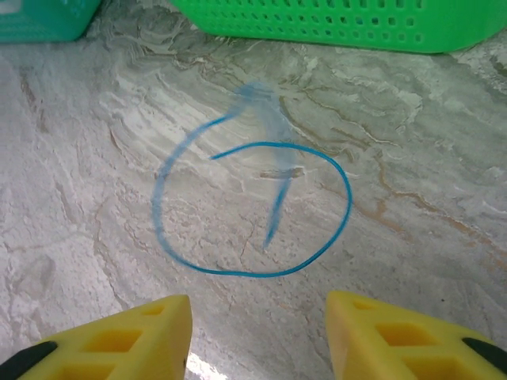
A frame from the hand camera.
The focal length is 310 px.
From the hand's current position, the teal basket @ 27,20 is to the left.
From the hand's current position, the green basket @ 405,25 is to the right.
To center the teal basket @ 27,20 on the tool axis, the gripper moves 19.8 centimetres to the left and 9.2 centimetres up.
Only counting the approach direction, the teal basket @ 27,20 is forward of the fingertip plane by 23.6 centimetres.
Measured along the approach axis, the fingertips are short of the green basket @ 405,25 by 8.2 centimetres.
